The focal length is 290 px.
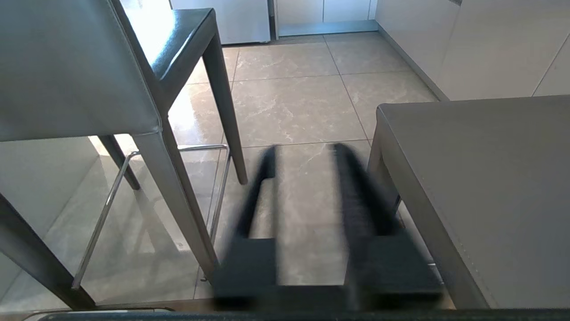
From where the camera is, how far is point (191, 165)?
1102 millimetres

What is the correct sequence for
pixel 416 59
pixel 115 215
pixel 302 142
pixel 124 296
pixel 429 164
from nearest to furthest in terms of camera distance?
pixel 429 164 → pixel 124 296 → pixel 115 215 → pixel 302 142 → pixel 416 59

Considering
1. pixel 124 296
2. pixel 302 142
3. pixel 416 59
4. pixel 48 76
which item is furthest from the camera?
pixel 416 59

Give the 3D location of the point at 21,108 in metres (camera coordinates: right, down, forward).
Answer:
(-0.304, -0.061, 0.324)

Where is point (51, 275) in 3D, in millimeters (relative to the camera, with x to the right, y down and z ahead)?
(-484, 234, 582)

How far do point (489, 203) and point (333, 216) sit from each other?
2.280ft

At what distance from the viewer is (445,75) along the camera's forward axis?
3.915 ft

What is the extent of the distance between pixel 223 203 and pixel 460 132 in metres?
0.792

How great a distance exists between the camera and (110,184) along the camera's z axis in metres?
1.040

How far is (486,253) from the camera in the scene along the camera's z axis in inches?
7.21

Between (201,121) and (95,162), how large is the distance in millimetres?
454

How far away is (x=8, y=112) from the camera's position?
1.074 ft

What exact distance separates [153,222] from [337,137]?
747mm

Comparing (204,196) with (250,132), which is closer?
(204,196)

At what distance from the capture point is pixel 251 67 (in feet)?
5.576

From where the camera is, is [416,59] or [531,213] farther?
[416,59]

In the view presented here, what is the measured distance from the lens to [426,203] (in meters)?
0.225

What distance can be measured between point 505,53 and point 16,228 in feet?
4.233

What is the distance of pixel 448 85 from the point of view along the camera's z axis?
3.886ft

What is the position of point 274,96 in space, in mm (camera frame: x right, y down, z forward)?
(-64, -330, 1453)

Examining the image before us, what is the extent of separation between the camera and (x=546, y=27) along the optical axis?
0.731 meters

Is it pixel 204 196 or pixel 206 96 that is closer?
pixel 204 196

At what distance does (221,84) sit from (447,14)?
3.297ft
